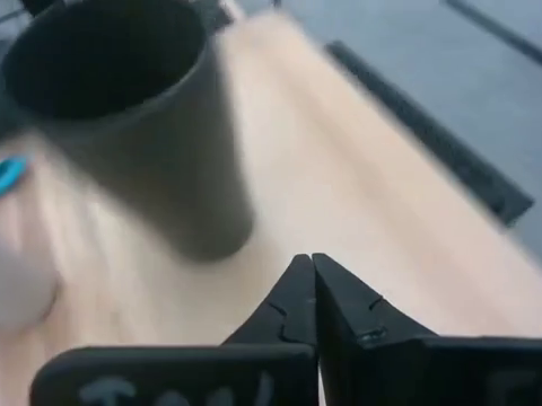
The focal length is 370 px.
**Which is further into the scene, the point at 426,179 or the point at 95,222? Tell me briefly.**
That would be the point at 95,222.

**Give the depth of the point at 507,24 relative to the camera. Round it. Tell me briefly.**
Roughly 1.74 m from the viewpoint.

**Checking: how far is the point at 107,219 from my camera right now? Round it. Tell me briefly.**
Looks like 0.43 m.

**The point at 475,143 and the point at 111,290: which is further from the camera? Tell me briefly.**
The point at 475,143.

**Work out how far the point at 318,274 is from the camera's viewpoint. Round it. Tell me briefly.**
I'd say 0.09 m.

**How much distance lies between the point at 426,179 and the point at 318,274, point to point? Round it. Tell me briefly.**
It comes to 0.17 m.

